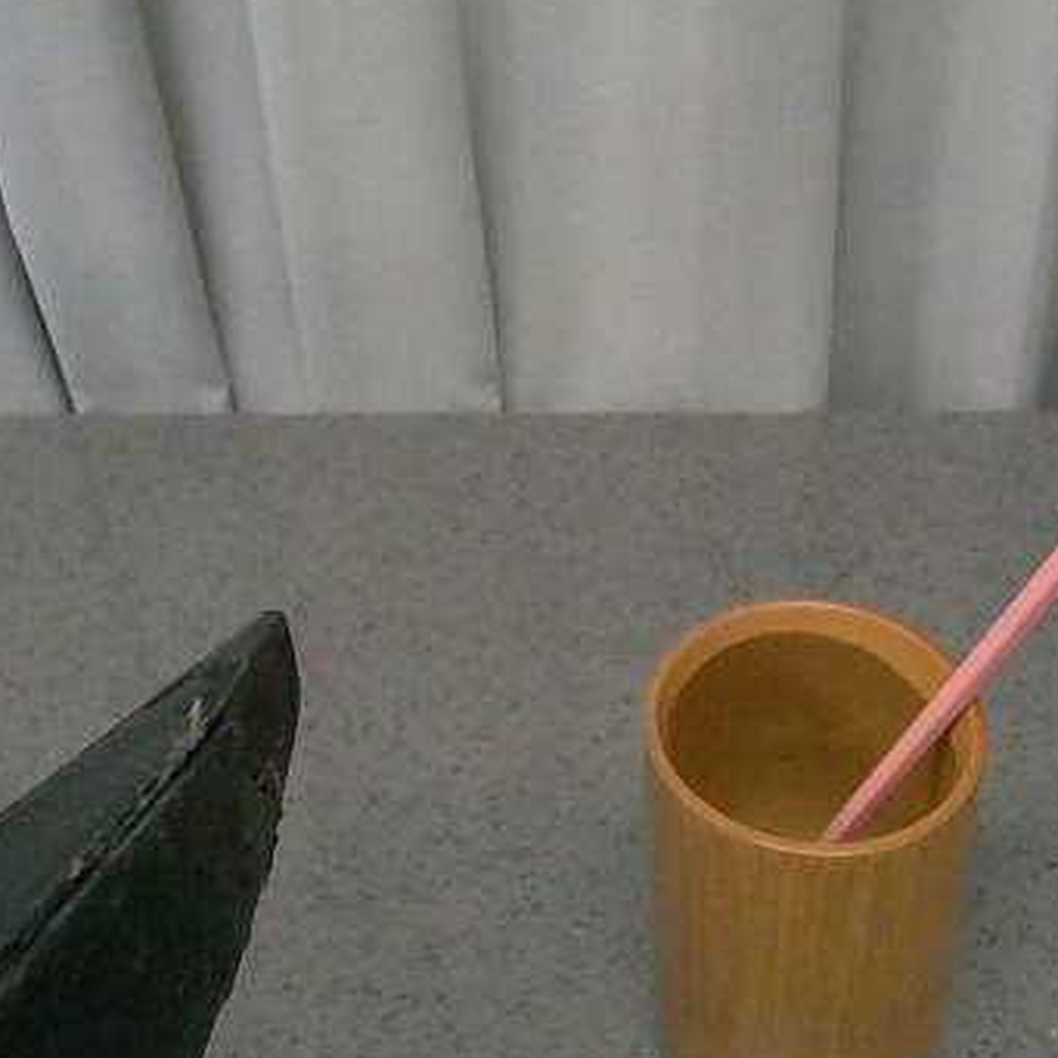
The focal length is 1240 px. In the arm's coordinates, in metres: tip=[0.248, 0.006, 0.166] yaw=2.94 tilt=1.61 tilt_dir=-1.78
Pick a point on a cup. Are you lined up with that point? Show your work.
Cup: at (798, 944)
Where the gripper would land, going straight down: below the image
Gap right in the image: about 0.013 m
Gap up in the image: about 0.110 m
Image right, in the arm's axes = (cos(yaw), sin(yaw)) = (cos(2.94), sin(2.94)) = (-0.980, 0.200)
Image up, in the arm's axes = (-sin(yaw), cos(yaw)) = (-0.200, -0.980)
Move = gap right * image right + gap up * image up = 0.013 * (-0.980, 0.200) + 0.110 * (-0.200, -0.980) = (-0.035, -0.105) m
Target = tip + move = (0.248, 0.006) + (-0.035, -0.105) = (0.213, -0.099) m
Length of the move = sqrt((-0.035)^2 + (-0.105)^2) = 0.111 m
Lined up (within 0.02 m)? 0.111 >= 0.02, so no
